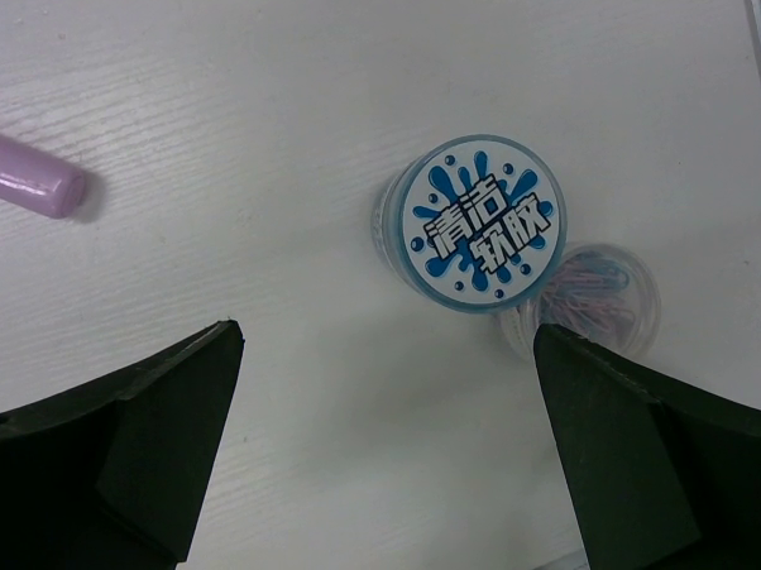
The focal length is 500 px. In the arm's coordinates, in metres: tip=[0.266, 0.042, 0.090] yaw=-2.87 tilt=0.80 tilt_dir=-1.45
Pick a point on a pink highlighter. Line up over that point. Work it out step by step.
Pink highlighter: pixel (25, 177)
Spot straight below the gripper: (359, 294)
Offset right in the picture ≈ -0.137 m
Offset up in the picture ≈ 0.055 m
Picture right, in the arm's axes = (cos(yaw), sin(yaw)) = (cos(-2.87), sin(-2.87)) = (-0.963, -0.268)
Picture up, in the arm's axes = (-sin(yaw), cos(yaw)) = (0.268, -0.963)
Move = offset right × picture right + offset up × picture up = -0.137 × (-0.963, -0.268) + 0.055 × (0.268, -0.963) = (0.147, -0.016) m
Goal = tip + move = (0.266, 0.042) + (0.147, -0.016) = (0.413, 0.026) m
Distance to move = √(0.147² + (-0.016)²) = 0.148 m
Lined up already (within 0.02 m)? 0.148 ≥ 0.02, so no
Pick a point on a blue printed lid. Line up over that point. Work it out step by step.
Blue printed lid: pixel (480, 234)
Spot straight below the gripper: (359, 294)
Offset right in the picture ≈ 0.038 m
Offset up in the picture ≈ 0.030 m
Picture right, in the arm's axes = (cos(yaw), sin(yaw)) = (cos(-2.87), sin(-2.87)) = (-0.963, -0.268)
Picture up, in the arm's axes = (-sin(yaw), cos(yaw)) = (0.268, -0.963)
Move = offset right × picture right + offset up × picture up = 0.038 × (-0.963, -0.268) + 0.030 × (0.268, -0.963) = (-0.029, -0.039) m
Goal = tip + move = (0.266, 0.042) + (-0.029, -0.039) = (0.237, 0.003) m
Distance to move = √((-0.029)² + (-0.039)²) = 0.049 m
Lined up already (within 0.02 m)? 0.049 ≥ 0.02, so no
